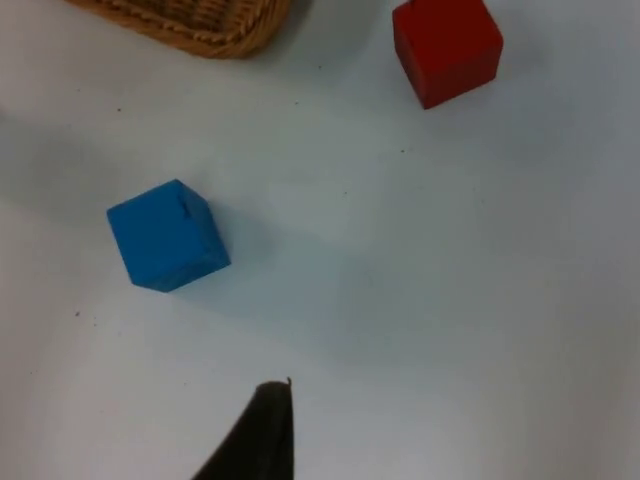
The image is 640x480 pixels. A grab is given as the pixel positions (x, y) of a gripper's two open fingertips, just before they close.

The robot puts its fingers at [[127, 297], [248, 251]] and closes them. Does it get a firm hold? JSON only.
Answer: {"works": true}

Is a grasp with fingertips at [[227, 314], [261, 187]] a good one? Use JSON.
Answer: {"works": false, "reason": "slips"}

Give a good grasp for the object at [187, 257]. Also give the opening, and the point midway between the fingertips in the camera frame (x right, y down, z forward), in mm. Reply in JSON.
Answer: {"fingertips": [[126, 285], [228, 205]], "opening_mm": 82, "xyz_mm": [-90, -8, 389]}

